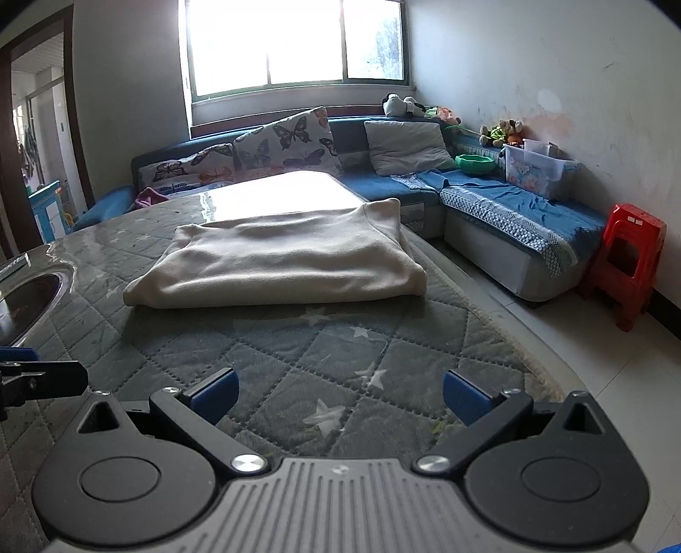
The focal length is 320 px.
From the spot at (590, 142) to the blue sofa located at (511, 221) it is 0.88 m.
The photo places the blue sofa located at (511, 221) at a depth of 1.26 m.
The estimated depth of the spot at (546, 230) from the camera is 1.14 m.
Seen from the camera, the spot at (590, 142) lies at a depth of 1.26 m.
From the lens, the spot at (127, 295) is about 0.26 m away.
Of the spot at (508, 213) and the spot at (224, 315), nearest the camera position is the spot at (224, 315).
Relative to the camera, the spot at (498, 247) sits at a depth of 1.36 m.
